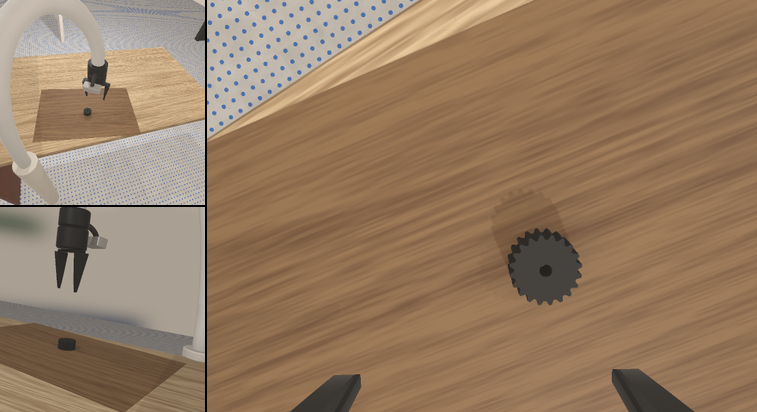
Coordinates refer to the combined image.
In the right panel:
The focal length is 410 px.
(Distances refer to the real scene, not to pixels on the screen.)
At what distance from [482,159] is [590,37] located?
3.61 inches

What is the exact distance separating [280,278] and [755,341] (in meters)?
0.297

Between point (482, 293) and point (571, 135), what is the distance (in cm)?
10.9

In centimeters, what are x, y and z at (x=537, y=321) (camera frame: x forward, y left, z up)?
(25.3, -3.4, -7.2)

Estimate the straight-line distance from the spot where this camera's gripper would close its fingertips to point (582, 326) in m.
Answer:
0.153

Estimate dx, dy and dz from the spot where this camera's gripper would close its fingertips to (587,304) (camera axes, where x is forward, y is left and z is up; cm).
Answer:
(13.6, -6.4, -1.2)

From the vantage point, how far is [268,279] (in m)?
0.250

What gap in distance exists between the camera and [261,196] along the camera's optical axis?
0.243 m

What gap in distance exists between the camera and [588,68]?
231 millimetres

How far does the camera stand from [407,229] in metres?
0.245

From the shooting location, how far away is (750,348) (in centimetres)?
25.4

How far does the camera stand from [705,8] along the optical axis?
0.226 m

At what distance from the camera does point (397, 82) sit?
0.765 feet

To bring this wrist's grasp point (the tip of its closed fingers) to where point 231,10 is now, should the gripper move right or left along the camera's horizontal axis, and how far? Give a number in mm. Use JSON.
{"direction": "left", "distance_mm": 562}

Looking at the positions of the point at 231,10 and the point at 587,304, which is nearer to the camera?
the point at 587,304

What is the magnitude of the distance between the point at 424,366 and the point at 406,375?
0.042ft

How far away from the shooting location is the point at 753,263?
24.6cm

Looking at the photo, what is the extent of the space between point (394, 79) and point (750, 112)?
20.5 cm

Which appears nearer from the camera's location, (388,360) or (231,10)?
(388,360)

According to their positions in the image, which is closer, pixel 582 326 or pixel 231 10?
pixel 582 326

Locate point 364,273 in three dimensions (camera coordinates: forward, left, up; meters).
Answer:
(0.249, 0.072, -0.041)

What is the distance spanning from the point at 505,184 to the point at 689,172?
4.26 inches

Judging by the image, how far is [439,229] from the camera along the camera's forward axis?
0.803ft

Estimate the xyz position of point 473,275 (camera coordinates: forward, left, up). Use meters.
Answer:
(0.249, 0.006, -0.042)

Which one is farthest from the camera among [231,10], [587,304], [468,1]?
[231,10]

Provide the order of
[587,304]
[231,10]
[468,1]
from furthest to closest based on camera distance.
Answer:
[231,10] > [587,304] > [468,1]

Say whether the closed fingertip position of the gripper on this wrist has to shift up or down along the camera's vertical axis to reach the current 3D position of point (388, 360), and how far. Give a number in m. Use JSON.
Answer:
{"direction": "down", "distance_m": 0.049}
